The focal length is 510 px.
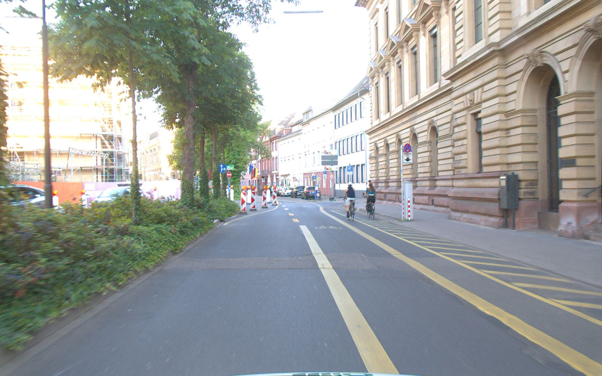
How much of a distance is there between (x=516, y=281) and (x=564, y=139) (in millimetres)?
6845

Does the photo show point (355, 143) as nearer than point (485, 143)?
No

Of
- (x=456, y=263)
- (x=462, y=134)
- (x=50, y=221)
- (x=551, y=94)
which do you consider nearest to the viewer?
(x=50, y=221)

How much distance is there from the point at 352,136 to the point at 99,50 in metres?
52.2

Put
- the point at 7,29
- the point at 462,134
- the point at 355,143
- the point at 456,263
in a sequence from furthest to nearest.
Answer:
the point at 355,143 → the point at 462,134 → the point at 456,263 → the point at 7,29

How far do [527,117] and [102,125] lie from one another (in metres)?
60.4

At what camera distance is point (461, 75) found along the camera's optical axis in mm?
19949

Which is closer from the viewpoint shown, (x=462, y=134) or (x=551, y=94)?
(x=551, y=94)

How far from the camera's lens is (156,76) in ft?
44.9

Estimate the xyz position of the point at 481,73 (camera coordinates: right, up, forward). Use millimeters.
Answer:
(6279, 3792, 18095)

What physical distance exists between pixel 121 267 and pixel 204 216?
9.70 m

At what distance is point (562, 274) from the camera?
9.12 meters

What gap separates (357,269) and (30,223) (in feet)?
17.8

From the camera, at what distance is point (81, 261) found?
7.01 m

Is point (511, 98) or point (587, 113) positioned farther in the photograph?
point (511, 98)

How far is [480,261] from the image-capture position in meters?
10.4

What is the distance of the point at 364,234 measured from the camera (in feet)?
52.6

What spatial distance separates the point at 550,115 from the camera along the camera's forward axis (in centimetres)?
1566

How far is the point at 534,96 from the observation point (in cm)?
1573

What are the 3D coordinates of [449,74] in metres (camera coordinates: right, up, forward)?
(5.83, 4.29, 20.60)

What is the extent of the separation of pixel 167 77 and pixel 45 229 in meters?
10.3

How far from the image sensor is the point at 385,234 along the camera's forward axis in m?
16.0

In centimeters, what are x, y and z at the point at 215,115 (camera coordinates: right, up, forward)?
(-420, 309, 2364)
